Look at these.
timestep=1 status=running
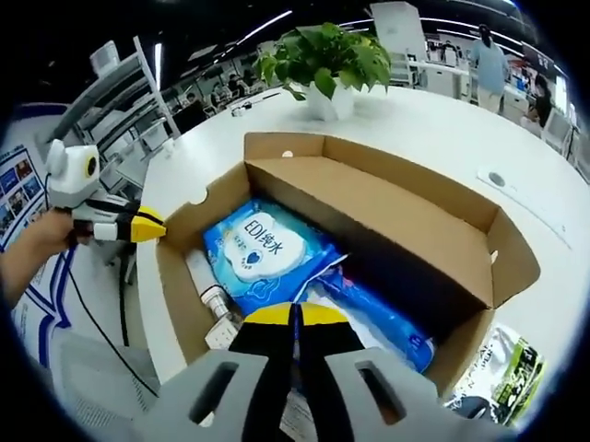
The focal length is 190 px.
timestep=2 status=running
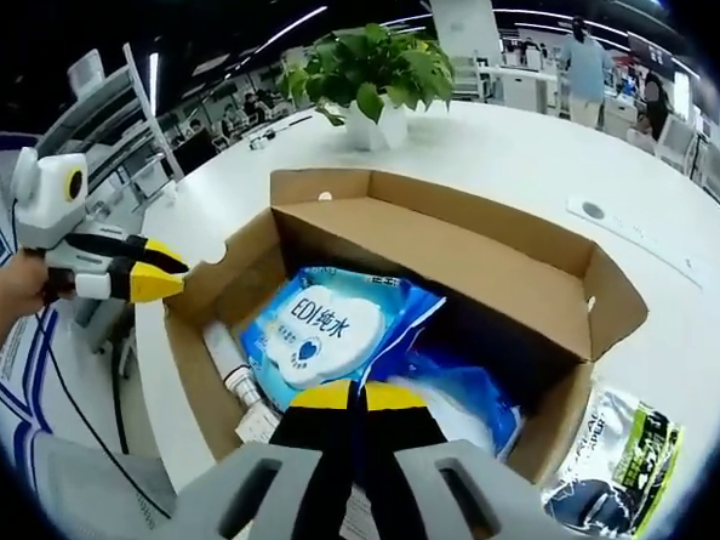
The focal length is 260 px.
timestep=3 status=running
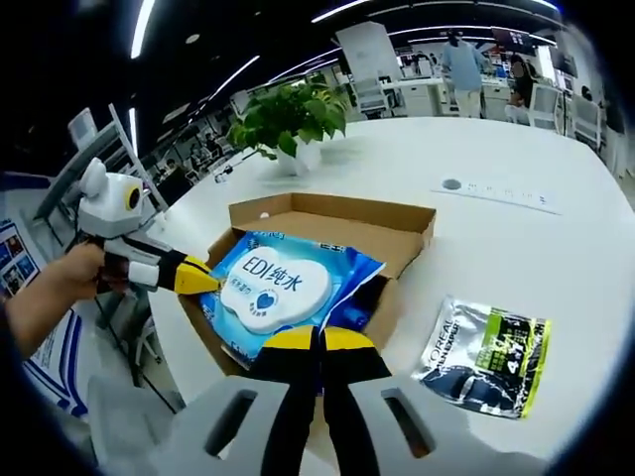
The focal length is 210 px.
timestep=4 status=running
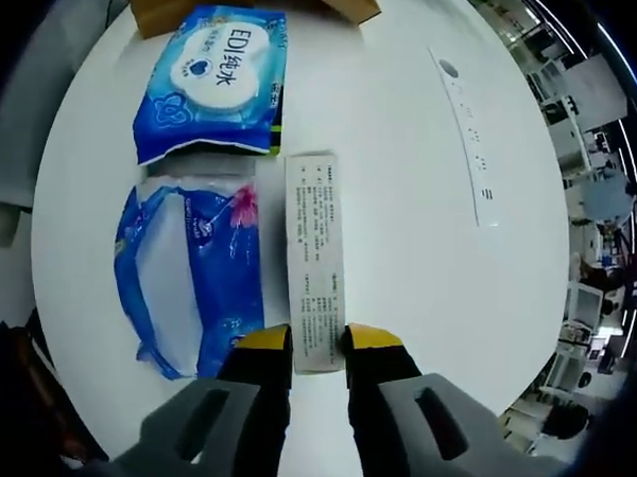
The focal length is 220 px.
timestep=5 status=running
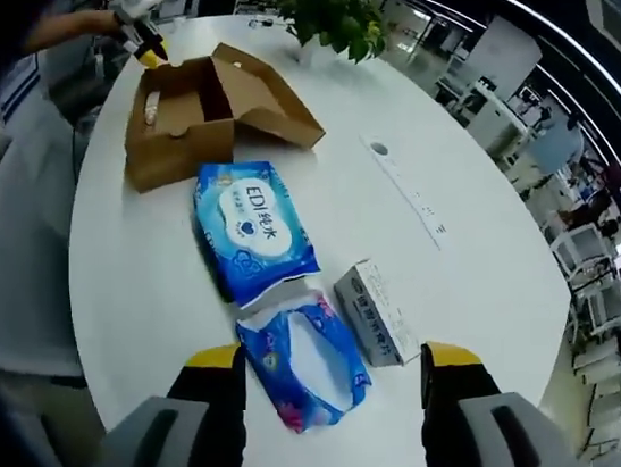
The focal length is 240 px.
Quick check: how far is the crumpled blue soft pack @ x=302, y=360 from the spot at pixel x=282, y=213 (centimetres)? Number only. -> 16.7
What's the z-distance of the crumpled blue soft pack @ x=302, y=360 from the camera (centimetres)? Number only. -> 18.5
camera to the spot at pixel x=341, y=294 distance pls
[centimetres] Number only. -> 27.7
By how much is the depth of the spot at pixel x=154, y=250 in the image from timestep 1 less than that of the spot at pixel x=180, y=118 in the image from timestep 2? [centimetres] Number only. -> 371.1
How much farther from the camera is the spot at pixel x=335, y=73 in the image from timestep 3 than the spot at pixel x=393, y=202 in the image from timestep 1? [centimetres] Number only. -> 437.3
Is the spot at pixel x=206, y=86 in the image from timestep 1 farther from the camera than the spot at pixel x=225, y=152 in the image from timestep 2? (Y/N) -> Y
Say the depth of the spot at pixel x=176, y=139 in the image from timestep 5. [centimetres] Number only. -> 25.4
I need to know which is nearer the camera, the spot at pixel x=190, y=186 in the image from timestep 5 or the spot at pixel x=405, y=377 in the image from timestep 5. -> spot at pixel x=405, y=377 in the image from timestep 5
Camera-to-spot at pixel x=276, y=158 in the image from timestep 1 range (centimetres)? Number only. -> 27.1
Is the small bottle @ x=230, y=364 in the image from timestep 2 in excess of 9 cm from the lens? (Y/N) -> Y
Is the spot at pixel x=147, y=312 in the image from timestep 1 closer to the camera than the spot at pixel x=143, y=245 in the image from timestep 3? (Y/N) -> N
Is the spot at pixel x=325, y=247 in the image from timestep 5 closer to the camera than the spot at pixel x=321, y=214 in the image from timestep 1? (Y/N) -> N
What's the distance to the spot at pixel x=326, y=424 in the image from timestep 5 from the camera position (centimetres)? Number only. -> 16.3
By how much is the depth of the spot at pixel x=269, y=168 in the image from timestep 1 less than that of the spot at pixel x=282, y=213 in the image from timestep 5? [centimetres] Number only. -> 6.4
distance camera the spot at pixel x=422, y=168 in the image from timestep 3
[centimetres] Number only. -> 44.0
